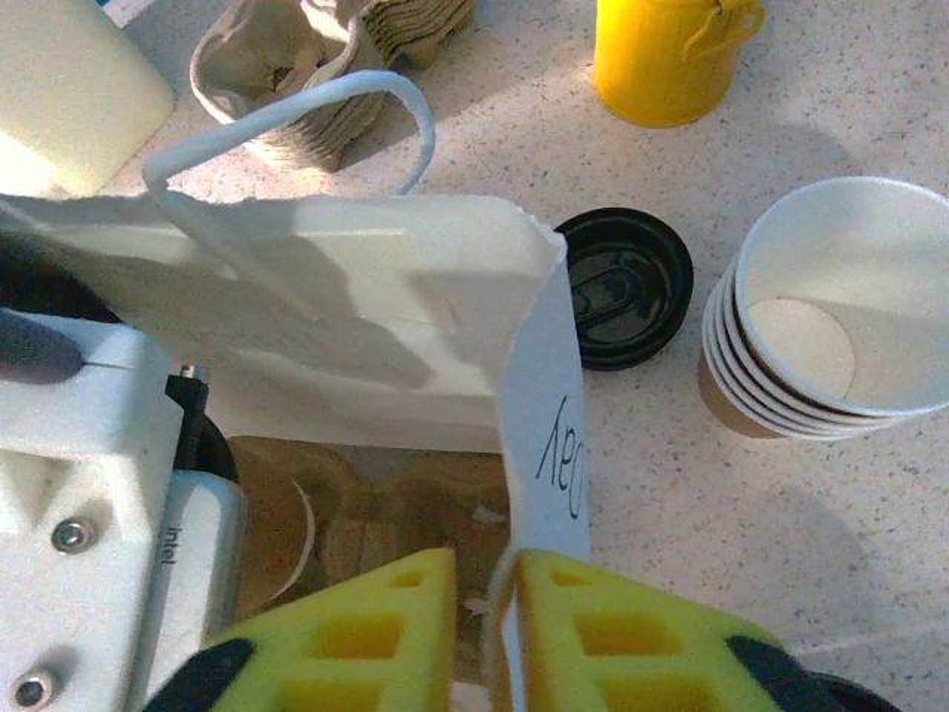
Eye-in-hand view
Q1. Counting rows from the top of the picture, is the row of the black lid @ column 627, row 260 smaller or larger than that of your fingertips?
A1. smaller

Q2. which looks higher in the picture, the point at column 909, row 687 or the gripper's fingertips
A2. the gripper's fingertips

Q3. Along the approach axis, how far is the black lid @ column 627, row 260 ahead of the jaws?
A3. about 26.0 cm

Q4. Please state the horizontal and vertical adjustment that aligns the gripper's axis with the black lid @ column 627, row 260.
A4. right: 8.5 cm; down: 2.4 cm

